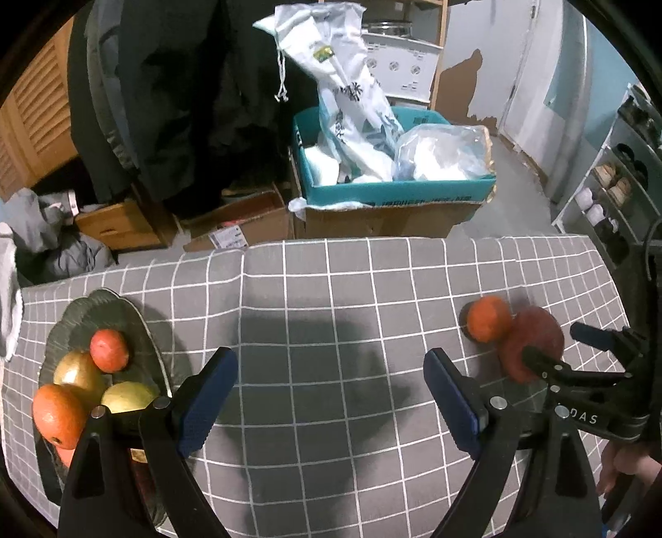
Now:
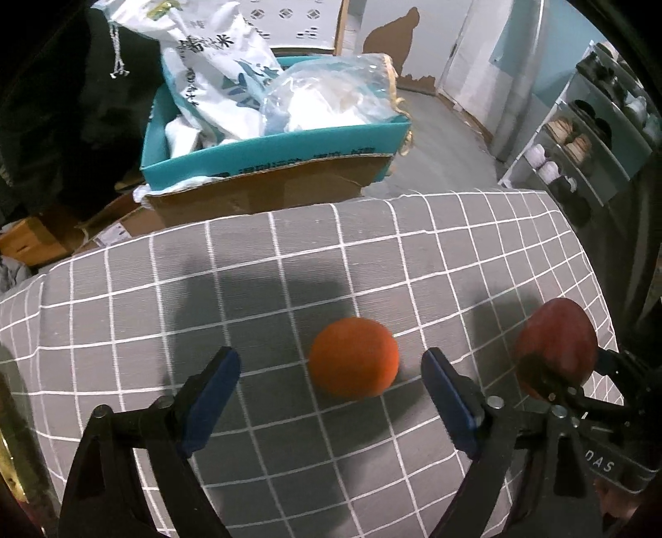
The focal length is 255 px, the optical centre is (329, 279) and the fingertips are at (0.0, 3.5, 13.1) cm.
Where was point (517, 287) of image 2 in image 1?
[564, 301]
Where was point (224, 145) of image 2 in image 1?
[374, 182]
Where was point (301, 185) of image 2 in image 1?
[419, 218]
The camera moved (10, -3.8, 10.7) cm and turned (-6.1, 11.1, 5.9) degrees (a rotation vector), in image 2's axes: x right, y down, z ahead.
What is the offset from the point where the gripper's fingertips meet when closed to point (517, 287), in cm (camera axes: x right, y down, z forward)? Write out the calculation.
Same point in image 1: (564, 301)
Lens distortion: too large to triangulate
Depth: about 19.5 cm
Right of the camera: about 18.1 cm
Down from the camera: about 0.7 cm
From the fingertips = (right, down, depth) - fingertips = (18.1, 0.7, 19.5) - (0.0, 3.5, 13.1) = (18.1, -2.8, 6.4) cm
Between the fingers? no
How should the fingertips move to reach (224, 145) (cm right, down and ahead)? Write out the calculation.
Same point in image 1: (374, 182)
Lens distortion: too large to triangulate
Depth: about 22.3 cm
Right of the camera: about -10.9 cm
Down from the camera: about -14.1 cm
From the fingertips = (right, down, depth) - fingertips = (-10.9, -14.1, 22.3) - (0.0, 3.5, 13.1) = (-10.9, -17.6, 9.2) cm
Between the fingers? no
